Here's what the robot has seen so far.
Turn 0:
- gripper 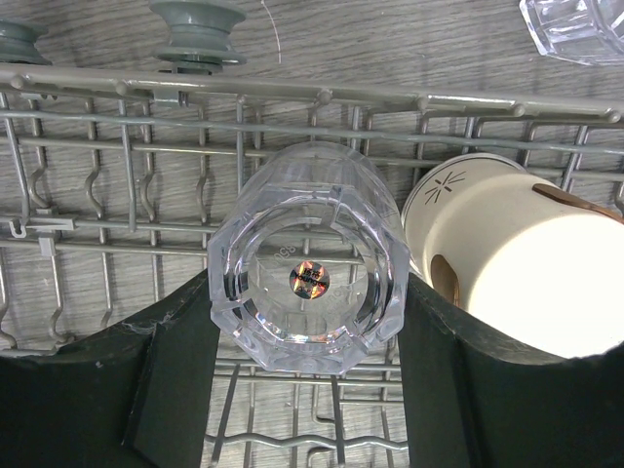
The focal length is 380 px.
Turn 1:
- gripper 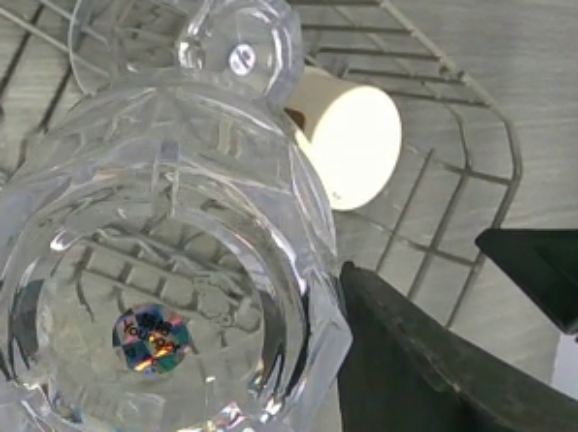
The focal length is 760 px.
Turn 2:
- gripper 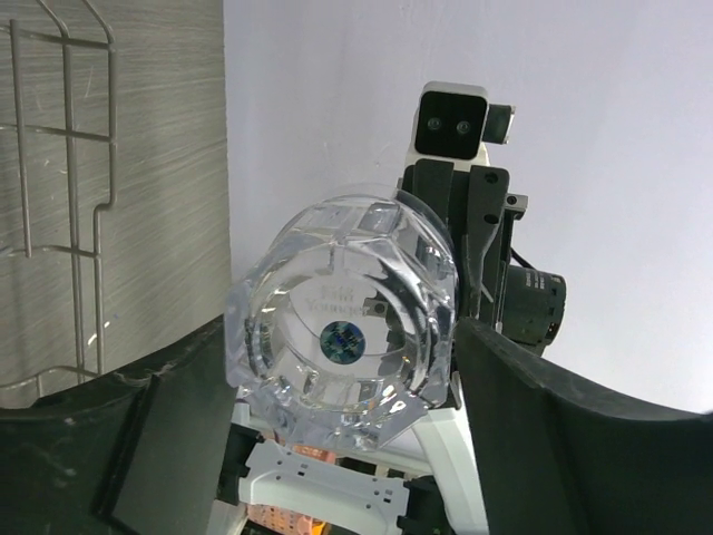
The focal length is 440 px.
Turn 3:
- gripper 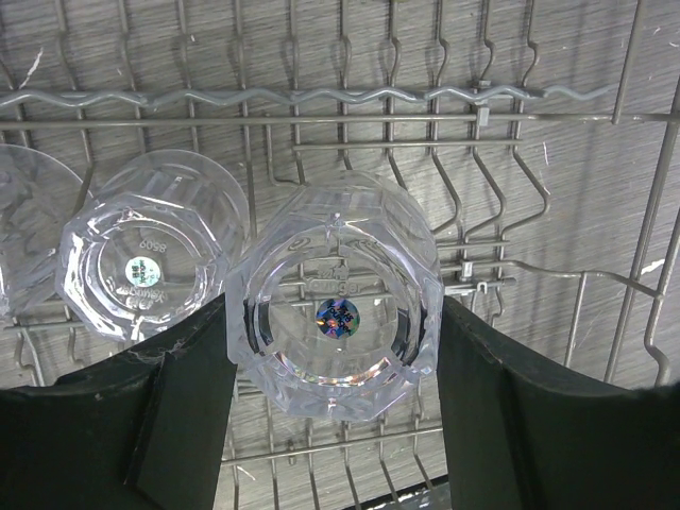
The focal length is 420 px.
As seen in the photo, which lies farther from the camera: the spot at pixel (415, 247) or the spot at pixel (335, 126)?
the spot at pixel (335, 126)
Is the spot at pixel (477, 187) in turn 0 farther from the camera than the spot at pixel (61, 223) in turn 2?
no
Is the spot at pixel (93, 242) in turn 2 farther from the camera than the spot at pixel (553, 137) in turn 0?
yes
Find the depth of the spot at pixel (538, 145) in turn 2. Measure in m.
0.581 m
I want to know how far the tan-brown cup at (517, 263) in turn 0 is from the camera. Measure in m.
0.125 m
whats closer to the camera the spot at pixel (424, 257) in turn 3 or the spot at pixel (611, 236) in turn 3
the spot at pixel (424, 257) in turn 3
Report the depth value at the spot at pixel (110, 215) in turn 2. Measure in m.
0.429 m
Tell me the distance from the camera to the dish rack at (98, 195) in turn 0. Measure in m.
0.210 m
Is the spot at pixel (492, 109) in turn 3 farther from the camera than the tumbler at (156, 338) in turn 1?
yes
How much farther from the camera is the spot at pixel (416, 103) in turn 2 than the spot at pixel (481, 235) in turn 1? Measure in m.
0.105 m
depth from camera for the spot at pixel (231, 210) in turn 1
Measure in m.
0.124 m
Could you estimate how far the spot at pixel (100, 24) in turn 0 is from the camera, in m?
0.184 m
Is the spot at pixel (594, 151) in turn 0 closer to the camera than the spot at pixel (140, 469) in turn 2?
no
